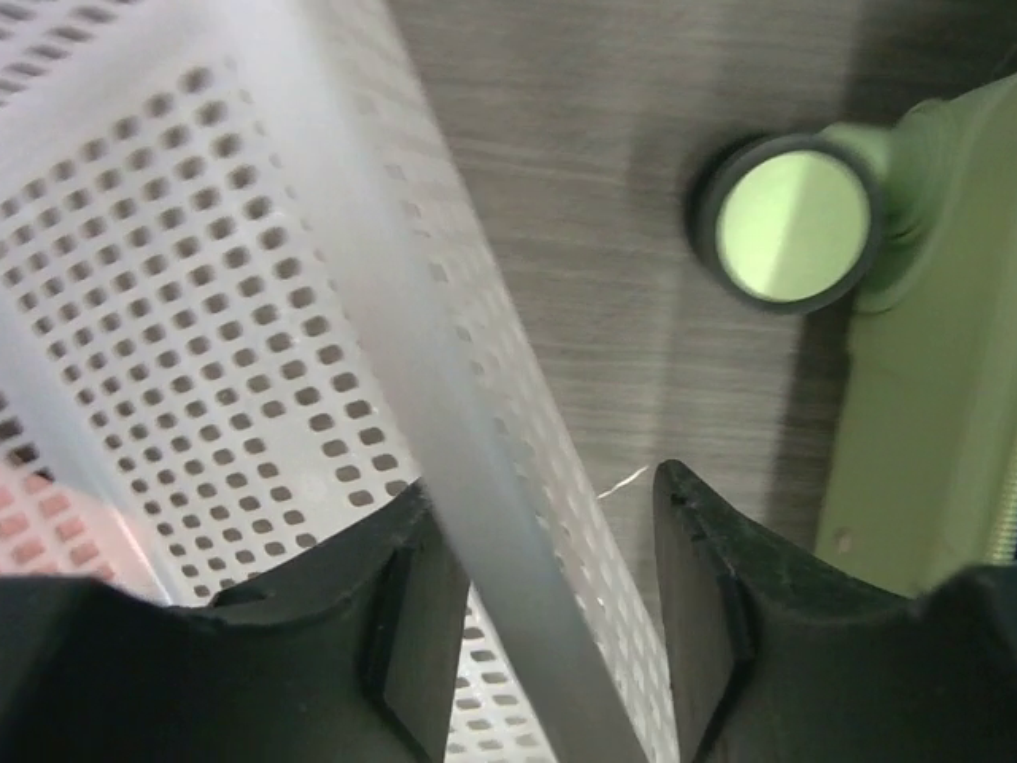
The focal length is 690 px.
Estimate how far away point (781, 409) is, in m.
0.271
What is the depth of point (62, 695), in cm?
3.4
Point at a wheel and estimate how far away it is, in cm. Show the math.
Location: (785, 199)
Opposite edges: (739, 291), (836, 144)
Size in pixels = √((836 − 739)² + (291 − 144)²) = 176 px
Real size ≈ 5.1 cm
Distance from the camera = focal length × real size / size in pixels = 690 × 5.1 / 176 = 20.0 cm
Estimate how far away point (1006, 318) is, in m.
0.155
